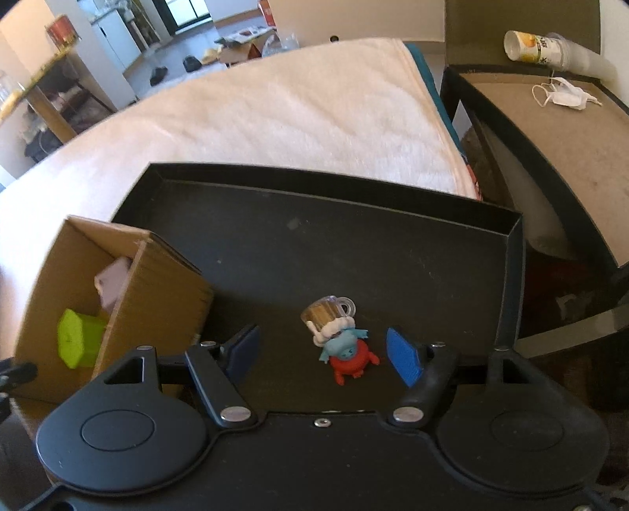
**Please compare the surface at column 143, row 39 and the cardboard box at column 157, row 291 and say which is nearer to the camera. Reply in plain English.**
The cardboard box at column 157, row 291, by the look of it.

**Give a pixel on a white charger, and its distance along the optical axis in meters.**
I can't answer that: there isn't a white charger in the photo.

**Give a pixel on a green container, and its distance along the optical axis in meters.**
column 79, row 341, 0.193 meters

**Is a tiny beer mug in the frame?**
Yes

**Locate any tray floor and estimate the distance from the camera (meters).**
column 354, row 251, 0.245 meters

**I'd like the distance from the camera to the surface at column 298, row 368. Reply in plain English.**
Roughly 0.213 meters.

